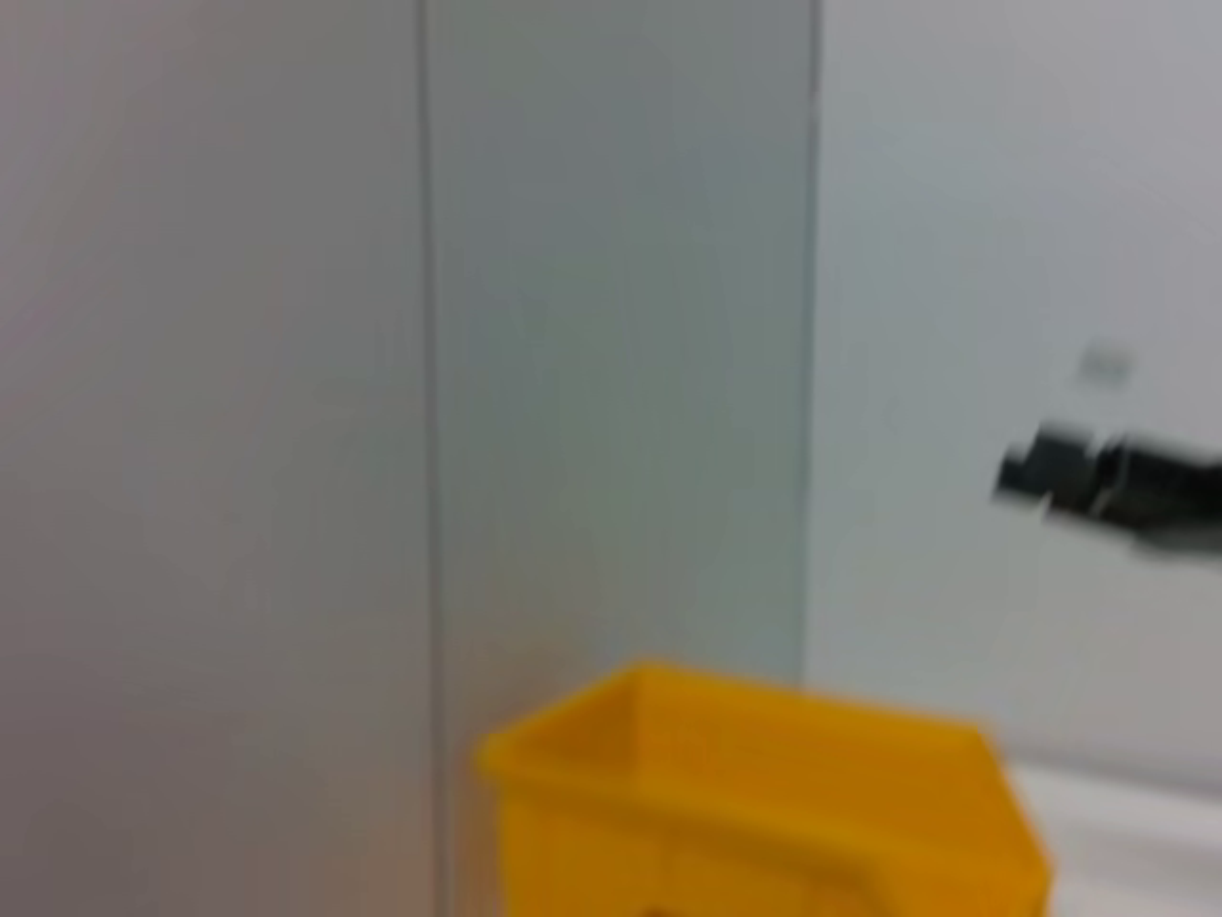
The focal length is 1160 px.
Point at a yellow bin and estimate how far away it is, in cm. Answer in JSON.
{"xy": [715, 812], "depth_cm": 45.3}
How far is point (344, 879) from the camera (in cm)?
49.5
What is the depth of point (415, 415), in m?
0.517
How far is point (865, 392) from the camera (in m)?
0.873
